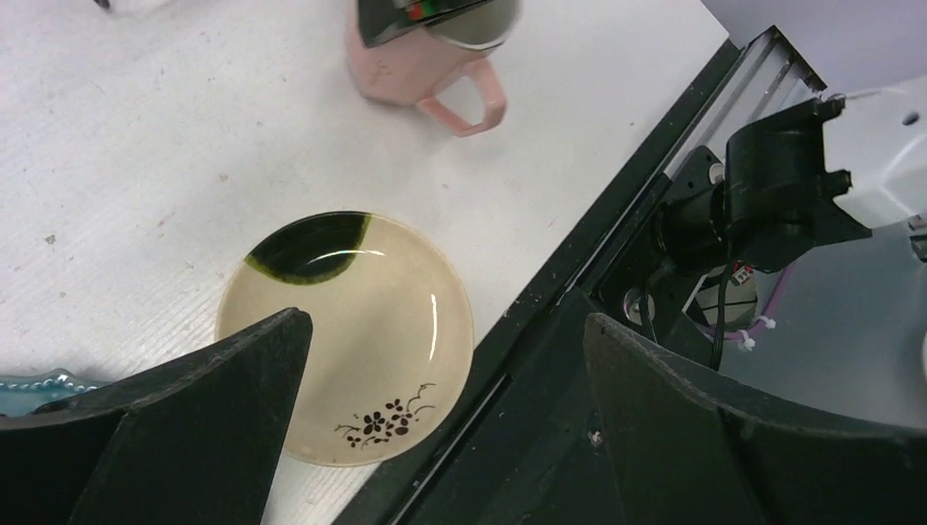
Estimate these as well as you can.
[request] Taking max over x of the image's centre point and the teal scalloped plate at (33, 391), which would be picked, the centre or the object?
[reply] the centre
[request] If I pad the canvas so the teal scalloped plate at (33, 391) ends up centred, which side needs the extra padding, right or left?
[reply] left
